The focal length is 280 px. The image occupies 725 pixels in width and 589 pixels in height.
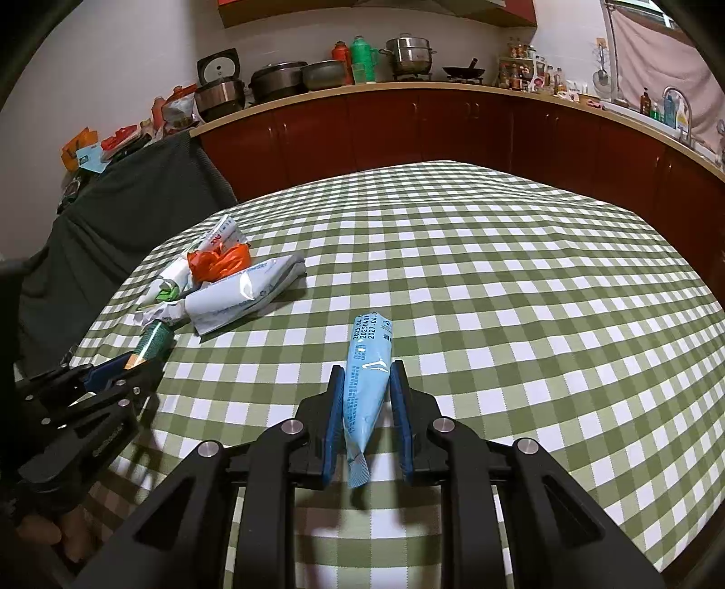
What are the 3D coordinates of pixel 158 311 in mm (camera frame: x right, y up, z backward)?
(-176, -6, -187)

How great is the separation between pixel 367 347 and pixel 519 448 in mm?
78

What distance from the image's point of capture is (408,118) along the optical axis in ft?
3.83

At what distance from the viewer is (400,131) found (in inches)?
47.23

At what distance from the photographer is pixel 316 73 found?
94.4 centimetres

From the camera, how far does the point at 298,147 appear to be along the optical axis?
1.10 metres

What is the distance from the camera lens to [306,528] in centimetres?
9.0

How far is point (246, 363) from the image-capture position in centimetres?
16.4

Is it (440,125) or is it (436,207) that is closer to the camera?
(436,207)

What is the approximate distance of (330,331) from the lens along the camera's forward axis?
0.579 ft

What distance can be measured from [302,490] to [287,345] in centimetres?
9.2

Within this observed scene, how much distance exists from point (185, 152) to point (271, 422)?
1319mm

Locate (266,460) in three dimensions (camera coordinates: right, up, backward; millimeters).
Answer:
(-27, -41, -62)

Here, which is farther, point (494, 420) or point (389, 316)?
point (389, 316)

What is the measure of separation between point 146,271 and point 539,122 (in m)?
1.86

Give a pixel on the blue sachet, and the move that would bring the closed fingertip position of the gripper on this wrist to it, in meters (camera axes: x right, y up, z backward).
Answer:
(368,381), offset (0.000, 0.006, 0.019)

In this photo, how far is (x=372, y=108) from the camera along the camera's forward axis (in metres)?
1.09

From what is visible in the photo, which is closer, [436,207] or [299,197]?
[436,207]
